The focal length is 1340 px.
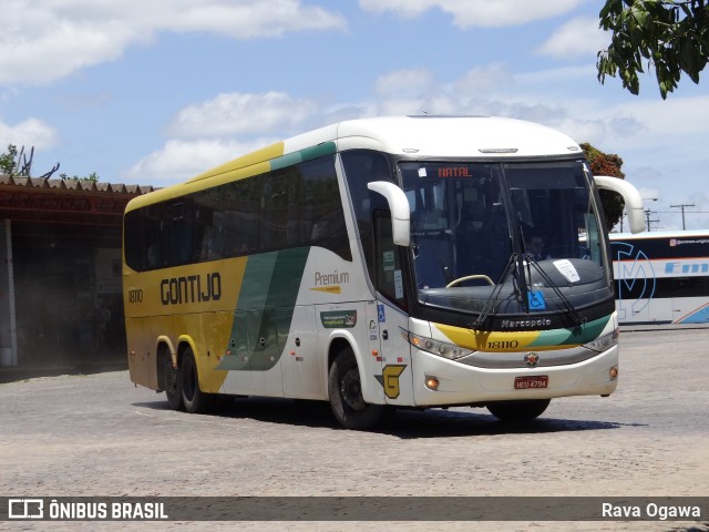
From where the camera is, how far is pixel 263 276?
18516 mm

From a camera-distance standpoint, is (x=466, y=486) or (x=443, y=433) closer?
(x=466, y=486)

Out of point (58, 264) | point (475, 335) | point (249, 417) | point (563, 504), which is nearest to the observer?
point (563, 504)

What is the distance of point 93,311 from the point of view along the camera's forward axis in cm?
4853

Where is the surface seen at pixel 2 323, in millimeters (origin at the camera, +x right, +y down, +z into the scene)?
(-10735, 1741, 40938)

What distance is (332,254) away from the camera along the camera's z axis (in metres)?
16.4

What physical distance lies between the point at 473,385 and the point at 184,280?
26.4 ft

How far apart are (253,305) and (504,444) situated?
6133 millimetres

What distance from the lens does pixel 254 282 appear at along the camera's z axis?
18.8 meters

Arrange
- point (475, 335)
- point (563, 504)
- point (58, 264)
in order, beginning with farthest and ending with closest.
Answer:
point (58, 264) > point (475, 335) > point (563, 504)

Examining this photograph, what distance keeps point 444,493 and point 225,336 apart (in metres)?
10.2

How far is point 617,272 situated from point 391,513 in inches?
1675

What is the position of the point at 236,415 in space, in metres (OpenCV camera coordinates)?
(-1.84, 2.33, 20.95)

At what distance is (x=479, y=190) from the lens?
15078 mm

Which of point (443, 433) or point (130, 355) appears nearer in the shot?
point (443, 433)

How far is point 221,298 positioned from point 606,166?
44.3 m

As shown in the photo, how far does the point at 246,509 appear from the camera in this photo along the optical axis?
988 cm

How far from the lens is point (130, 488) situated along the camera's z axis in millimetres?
11344

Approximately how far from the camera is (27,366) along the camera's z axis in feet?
144

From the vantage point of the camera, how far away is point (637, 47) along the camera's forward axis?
22.3 ft

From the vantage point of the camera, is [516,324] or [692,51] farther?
[516,324]

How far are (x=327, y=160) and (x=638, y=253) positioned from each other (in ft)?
117

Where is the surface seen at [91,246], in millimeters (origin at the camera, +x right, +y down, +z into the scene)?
(-9477, -698, 48312)
